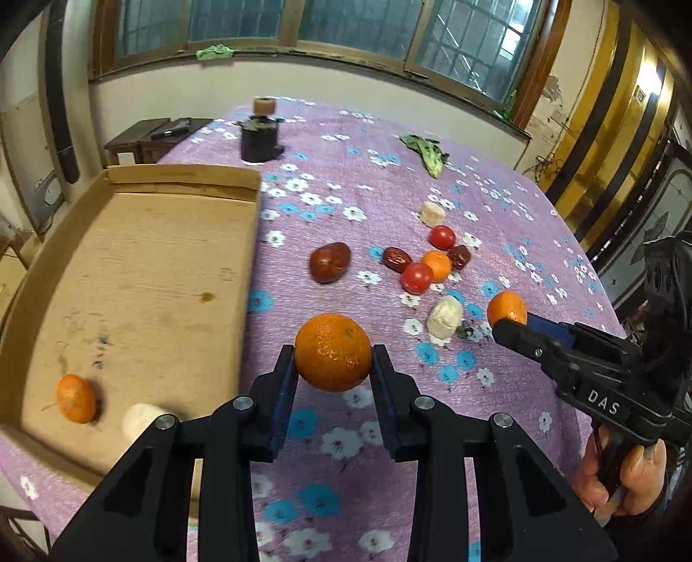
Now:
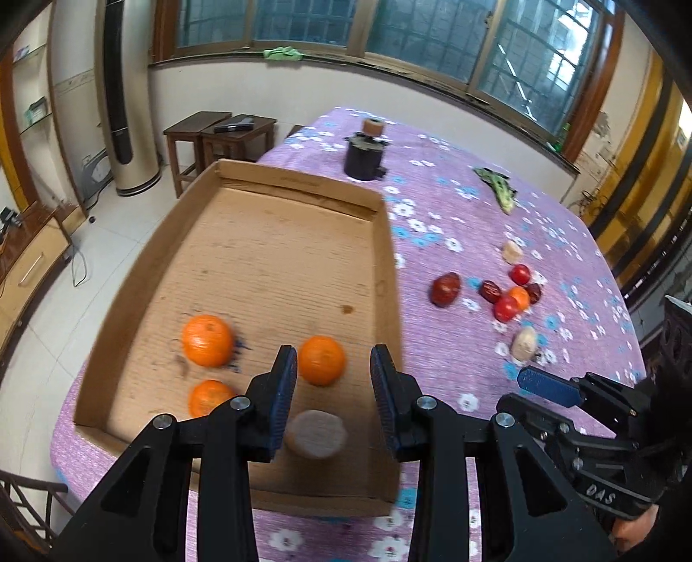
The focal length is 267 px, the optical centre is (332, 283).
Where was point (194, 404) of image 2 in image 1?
[59, 398]
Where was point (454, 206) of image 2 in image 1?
[364, 174]
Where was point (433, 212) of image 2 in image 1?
[334, 183]
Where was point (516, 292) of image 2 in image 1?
[430, 257]
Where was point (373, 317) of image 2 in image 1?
[234, 303]
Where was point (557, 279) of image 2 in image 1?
[498, 241]
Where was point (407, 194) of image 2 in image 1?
[306, 169]
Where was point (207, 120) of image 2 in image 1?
[146, 128]
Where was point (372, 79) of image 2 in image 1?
[304, 67]
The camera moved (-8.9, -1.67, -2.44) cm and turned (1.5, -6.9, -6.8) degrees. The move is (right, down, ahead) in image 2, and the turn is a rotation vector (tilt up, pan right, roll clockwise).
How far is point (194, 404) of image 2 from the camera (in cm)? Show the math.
In image 1: (59, 398)
Lens distortion: too large to triangulate
Estimated depth ≈ 12.9 cm
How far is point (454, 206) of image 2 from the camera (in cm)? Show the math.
In image 1: (364, 174)
Lens distortion: too large to triangulate
Estimated depth ≈ 39.0 cm
